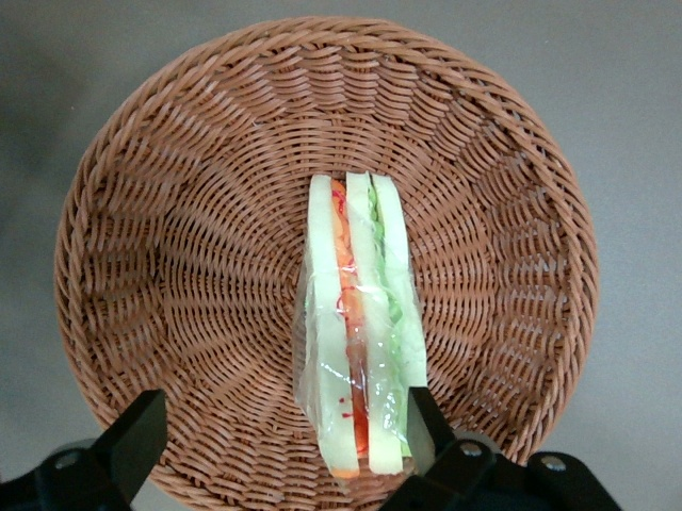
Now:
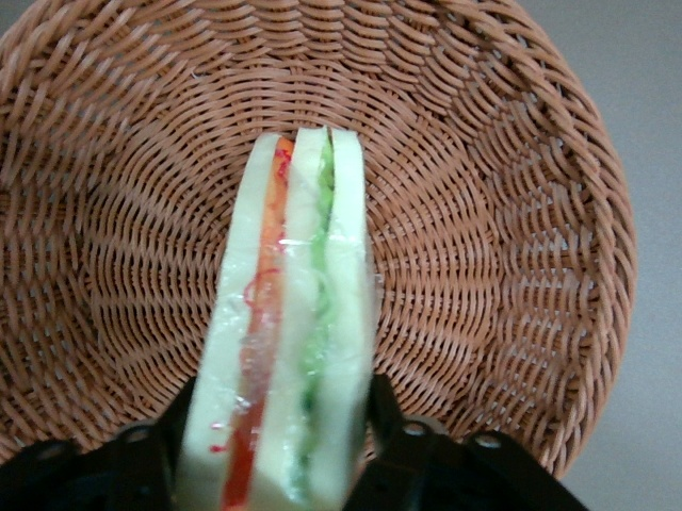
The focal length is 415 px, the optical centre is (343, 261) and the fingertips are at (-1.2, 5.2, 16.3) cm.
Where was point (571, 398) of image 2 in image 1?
[547, 386]
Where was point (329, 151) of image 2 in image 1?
[373, 193]
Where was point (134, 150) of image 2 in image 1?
[204, 182]
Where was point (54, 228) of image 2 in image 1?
[140, 244]
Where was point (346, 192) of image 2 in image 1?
[392, 226]
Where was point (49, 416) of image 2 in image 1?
[136, 393]
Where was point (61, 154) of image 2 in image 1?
[150, 187]
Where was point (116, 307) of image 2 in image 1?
[185, 307]
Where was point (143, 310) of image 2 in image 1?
[207, 310]
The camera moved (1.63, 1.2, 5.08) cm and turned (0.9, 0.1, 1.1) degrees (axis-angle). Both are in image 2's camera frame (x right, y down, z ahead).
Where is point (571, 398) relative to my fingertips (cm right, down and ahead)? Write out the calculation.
Same point in image 1: (547, 386)
Lens distortion: small
Corrected for the turn = (547, 386) rotated by (-0.9, -0.1, -1.1) degrees = (550, 389)
Shift in x = 550 − 571 = -21 px
Pixels from centre = 550 − 343 = 207 px
Depth = (focal length × move right − pixels from centre × move ahead) / shift = (415 × 1.63 − 207 × 5.08) / (-21) = (676.45 − 1051.56) / (-21) = -375.11 / (-21) = 17.9 cm
Right of the camera ≈ 10.0 cm
Down from the camera ≈ 6.0 cm
Offset = (right, down, depth) − fingertips = (10.0, 6.0, 17.9) − (-1.2, 5.2, 16.3) = (11.2, 0.8, 1.6) cm
If I closed now, would that point be between the fingertips? no
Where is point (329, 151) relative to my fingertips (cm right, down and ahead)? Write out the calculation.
Same point in image 1: (373, 193)
Lens distortion: small
Corrected for the turn = (373, 193) rotated by (-0.9, -0.1, -1.1) degrees = (371, 199)
Shift in y = 199 − 151 = 48 px
Pixels from centre = 199 − 261 = -62 px
Depth = (focal length × move down − pixels from centre × move ahead) / shift = (415 × 1.2 − (-62) × 5.08) / 48 = (498 − (-314.96)) / 48 = 812.96 / 48 = 16.9 cm
Right of the camera = (x − centre x) × depth / focal length = (329 − 343) × 16.9 / 415 = -0.6 cm
Down from the camera = (y − centre y) × depth / focal length = (151 − 261) × 16.9 / 415 = -4.5 cm
Offset = (right, down, depth) − fingertips = (-0.6, -4.5, 16.9) − (-1.2, 5.2, 16.3) = (0.6, -9.7, 0.6) cm
If I closed now, would that point be between the fingertips? no
